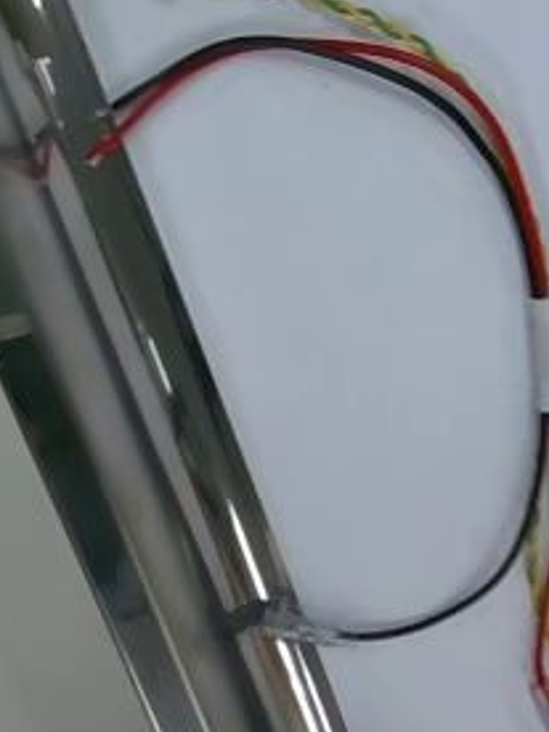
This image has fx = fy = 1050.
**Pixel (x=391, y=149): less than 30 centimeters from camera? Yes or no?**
Yes.

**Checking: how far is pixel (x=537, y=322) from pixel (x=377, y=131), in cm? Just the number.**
4.8

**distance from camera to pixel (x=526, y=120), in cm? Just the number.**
20.3

